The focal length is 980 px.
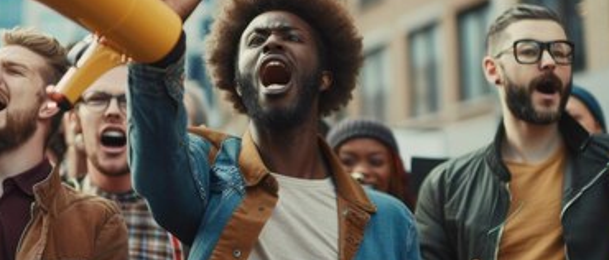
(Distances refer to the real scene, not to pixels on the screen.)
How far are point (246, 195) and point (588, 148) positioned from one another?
6.15 feet

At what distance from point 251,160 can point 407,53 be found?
18.3 meters

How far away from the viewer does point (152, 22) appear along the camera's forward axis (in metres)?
2.57

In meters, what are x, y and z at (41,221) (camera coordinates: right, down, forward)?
(-0.98, 0.34, 3.62)

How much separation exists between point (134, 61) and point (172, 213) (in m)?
0.63

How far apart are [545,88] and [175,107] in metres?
2.18

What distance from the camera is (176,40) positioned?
8.95ft

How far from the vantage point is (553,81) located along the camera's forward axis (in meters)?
4.51

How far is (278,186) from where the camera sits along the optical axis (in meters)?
3.51

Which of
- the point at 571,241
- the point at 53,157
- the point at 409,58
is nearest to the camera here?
the point at 571,241

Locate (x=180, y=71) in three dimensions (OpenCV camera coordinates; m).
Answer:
(-0.37, -0.17, 2.90)

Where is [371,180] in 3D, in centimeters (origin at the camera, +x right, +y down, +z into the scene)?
(42, 31, 615)

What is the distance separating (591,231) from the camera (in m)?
4.07

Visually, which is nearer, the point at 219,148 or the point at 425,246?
the point at 219,148

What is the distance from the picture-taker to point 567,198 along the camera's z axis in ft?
13.9

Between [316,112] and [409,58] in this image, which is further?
[409,58]

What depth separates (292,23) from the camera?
3.79m

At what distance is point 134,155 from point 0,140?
99 cm

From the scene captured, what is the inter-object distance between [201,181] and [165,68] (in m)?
0.62

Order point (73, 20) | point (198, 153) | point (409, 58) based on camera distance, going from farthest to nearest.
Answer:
point (409, 58) > point (198, 153) > point (73, 20)

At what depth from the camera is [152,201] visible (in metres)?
3.12

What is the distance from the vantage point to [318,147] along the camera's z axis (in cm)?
385

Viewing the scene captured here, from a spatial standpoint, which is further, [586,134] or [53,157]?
[53,157]
